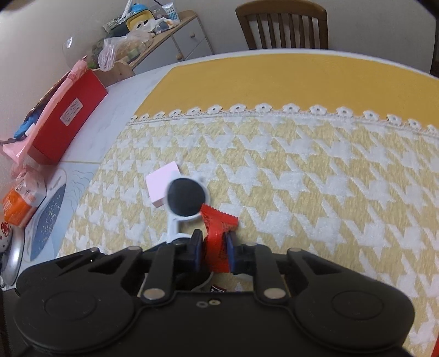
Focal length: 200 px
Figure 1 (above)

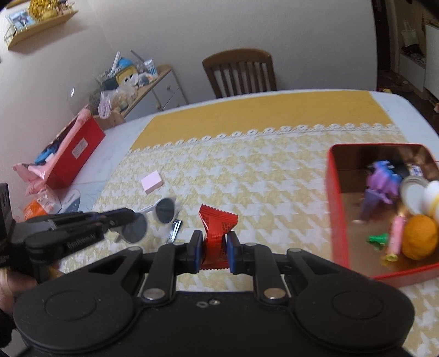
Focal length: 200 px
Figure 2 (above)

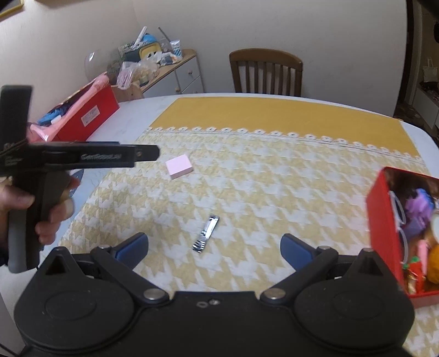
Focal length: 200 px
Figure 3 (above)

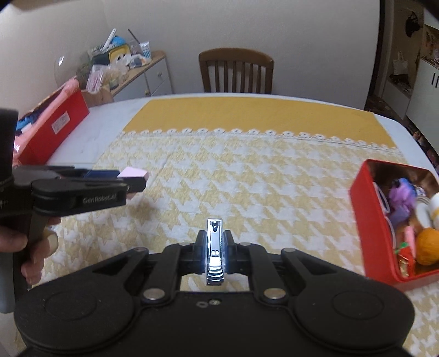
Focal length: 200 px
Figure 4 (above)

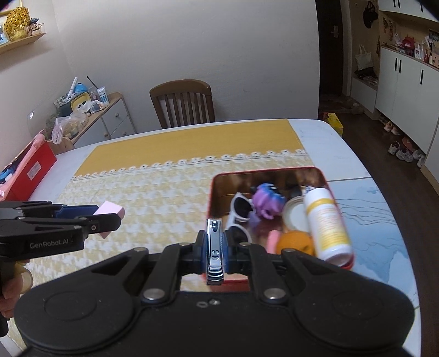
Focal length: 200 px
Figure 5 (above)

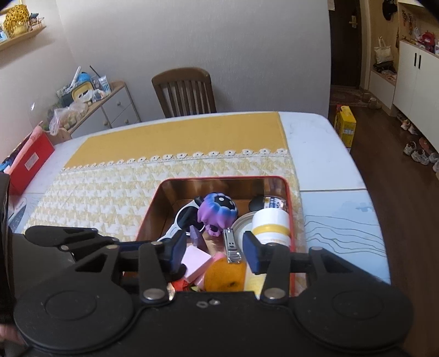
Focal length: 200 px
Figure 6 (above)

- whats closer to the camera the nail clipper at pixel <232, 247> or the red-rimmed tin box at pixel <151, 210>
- The nail clipper
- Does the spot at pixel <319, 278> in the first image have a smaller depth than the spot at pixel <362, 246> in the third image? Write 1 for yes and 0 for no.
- 1
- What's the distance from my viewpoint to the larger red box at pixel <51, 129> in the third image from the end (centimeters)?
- 44.6 cm
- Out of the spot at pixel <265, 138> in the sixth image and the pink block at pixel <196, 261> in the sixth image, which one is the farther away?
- The spot at pixel <265, 138> in the sixth image
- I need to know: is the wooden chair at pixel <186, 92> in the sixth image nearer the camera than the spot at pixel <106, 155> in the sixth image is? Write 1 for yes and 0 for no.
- 0
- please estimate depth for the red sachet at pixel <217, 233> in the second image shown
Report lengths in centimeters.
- 12.5 cm
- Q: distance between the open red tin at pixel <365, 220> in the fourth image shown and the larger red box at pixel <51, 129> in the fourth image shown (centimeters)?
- 75.4 cm
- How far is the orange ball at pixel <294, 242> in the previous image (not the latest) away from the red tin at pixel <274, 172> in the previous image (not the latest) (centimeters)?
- 13.2 cm
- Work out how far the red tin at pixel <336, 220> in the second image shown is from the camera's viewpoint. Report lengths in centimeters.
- 19.9 cm
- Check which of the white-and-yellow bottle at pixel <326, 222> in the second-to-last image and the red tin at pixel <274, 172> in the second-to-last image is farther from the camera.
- The red tin
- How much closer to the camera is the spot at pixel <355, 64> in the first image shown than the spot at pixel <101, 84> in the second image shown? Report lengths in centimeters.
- 65.0 cm
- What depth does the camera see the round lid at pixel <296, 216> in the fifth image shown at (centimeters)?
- 28.8 cm
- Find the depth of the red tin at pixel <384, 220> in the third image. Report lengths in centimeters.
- 18.1 cm
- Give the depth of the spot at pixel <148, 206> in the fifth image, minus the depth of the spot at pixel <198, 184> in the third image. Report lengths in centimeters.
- 6.4 cm
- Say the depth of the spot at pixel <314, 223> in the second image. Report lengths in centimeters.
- 24.7 cm
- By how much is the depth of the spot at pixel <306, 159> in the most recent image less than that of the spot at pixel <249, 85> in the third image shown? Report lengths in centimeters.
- 73.1 cm
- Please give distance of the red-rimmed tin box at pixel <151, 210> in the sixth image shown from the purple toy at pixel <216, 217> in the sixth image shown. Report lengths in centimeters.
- 9.1 cm
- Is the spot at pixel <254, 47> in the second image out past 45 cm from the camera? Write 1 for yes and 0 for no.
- 1
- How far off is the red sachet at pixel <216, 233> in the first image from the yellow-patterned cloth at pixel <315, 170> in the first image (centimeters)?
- 11.7 cm
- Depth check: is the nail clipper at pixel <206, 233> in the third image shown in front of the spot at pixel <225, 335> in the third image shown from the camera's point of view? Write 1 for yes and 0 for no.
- 0
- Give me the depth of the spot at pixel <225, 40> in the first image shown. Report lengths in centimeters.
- 89.2 cm
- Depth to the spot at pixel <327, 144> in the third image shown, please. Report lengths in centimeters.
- 34.8 cm
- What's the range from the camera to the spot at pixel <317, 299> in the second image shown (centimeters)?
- 5.0 cm
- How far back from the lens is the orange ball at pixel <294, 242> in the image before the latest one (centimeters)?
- 22.8 cm
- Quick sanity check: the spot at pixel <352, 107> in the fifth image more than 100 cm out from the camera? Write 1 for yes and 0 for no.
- 1
